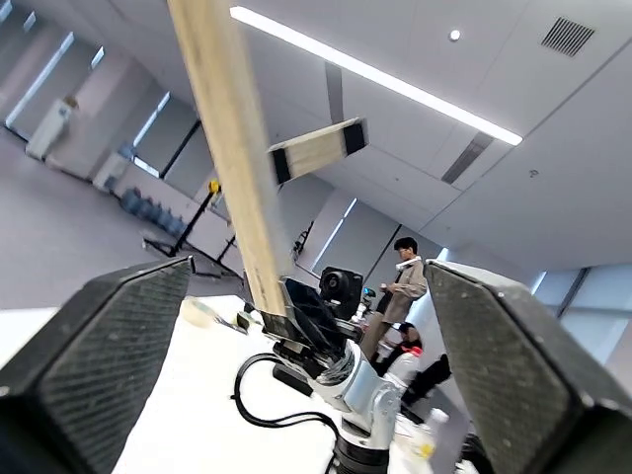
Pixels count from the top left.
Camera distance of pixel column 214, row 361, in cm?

79.5 centimeters

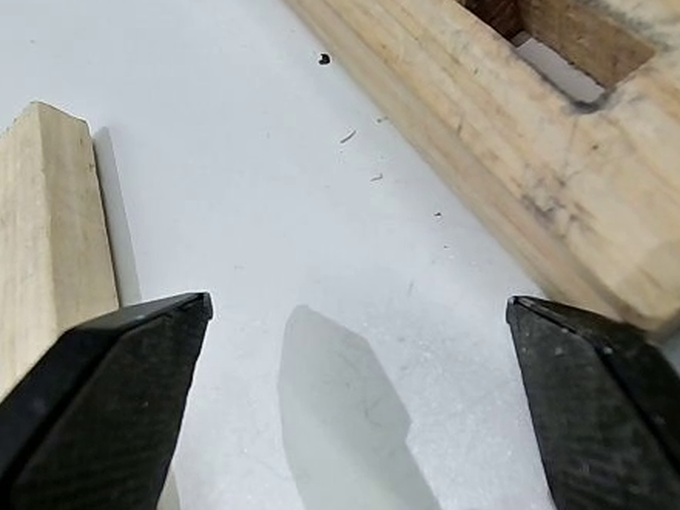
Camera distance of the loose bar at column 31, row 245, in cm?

12.8 centimeters

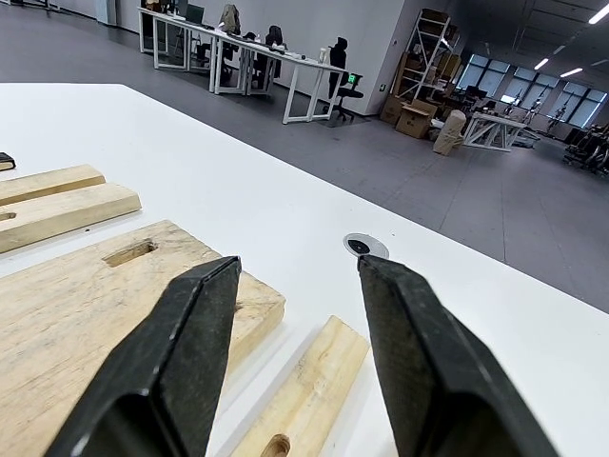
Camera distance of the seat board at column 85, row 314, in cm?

16.6 centimeters

